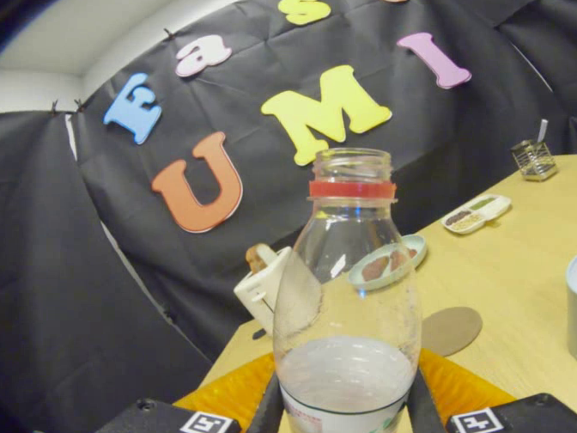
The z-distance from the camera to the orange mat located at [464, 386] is 7.2 centimeters.
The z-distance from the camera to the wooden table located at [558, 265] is 24.4 centimeters.
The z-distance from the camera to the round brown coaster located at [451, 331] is 27.1 centimeters.
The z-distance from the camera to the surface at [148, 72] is 95.9 centimeters.
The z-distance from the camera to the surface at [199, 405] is 7.8 centimeters.
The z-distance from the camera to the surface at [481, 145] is 74.4 centimeters.
